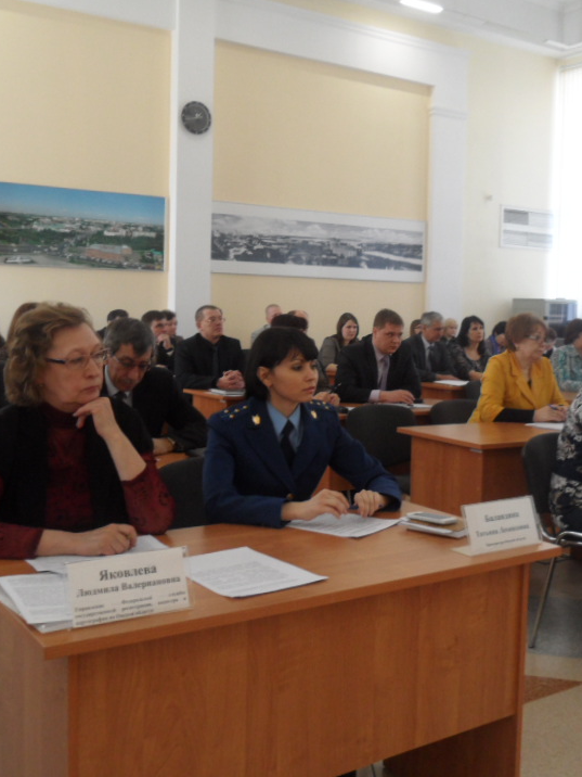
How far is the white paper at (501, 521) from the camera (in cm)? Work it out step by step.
Opposite edges: (460, 550), (542, 538)
Actual span ≈ 19.6 cm
Span in pixels = sqrt((542 - 460)^2 + (550 - 538)^2) = 83 px
Focal length ≈ 870 px
Depth = focal length * actual span / span in pixels = 870 * 19.6 / 83 = 205.4 cm
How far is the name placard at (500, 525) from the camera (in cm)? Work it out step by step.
Opposite edges: (458, 550), (541, 537)
Actual span ≈ 19.7 cm
Span in pixels = sqrt((541 - 458)^2 + (550 - 537)^2) = 84 px
Depth = focal length * actual span / span in pixels = 870 * 19.7 / 84 = 204.0 cm
